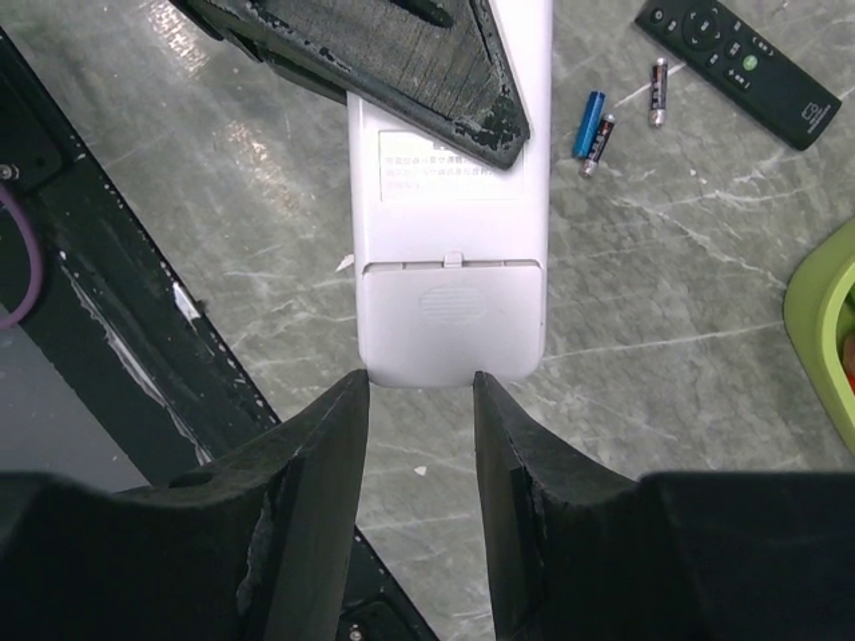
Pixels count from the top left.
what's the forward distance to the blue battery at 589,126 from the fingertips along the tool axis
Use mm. 247 mm forward.
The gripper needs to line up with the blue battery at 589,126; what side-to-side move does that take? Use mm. That's 107 mm to the right.
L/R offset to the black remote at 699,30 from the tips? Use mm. Roughly 174 mm to the right.
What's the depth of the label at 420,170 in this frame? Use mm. The label at 420,170 sits about 138 mm away.
